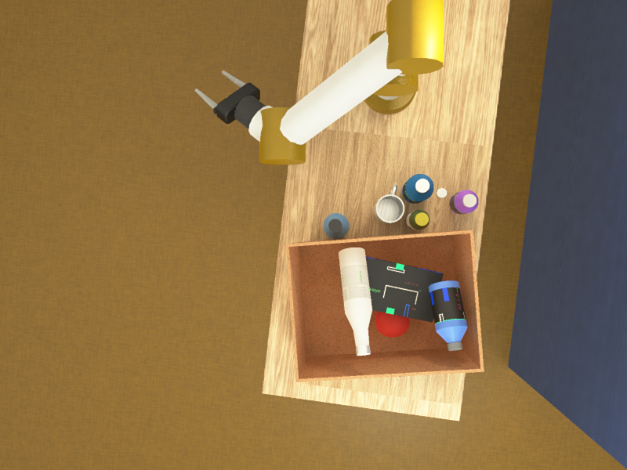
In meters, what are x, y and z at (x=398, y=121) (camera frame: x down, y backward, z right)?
(-0.287, -1.378, 0.216)

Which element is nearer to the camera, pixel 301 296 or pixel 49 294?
pixel 301 296

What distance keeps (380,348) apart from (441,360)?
0.18 meters

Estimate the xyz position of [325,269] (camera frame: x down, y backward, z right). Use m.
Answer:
(0.087, -1.389, 0.031)

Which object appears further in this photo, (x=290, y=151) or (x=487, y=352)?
(x=487, y=352)

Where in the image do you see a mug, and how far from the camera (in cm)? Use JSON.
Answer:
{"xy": [389, 207], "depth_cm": 137.5}

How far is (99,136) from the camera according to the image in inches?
88.59

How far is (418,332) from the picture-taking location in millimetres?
1372

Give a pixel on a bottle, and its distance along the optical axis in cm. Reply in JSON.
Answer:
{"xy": [418, 220], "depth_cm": 123.6}

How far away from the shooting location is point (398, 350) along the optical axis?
1376 millimetres

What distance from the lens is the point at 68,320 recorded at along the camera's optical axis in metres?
2.26

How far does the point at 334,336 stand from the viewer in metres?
1.39

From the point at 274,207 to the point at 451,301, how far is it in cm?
114.8

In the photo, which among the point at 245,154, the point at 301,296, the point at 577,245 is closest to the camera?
the point at 301,296

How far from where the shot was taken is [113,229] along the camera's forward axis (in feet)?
7.37

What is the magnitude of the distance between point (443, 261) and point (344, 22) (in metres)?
0.66

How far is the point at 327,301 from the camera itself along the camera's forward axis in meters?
1.39

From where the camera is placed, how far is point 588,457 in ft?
6.92

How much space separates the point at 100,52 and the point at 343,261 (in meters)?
1.62
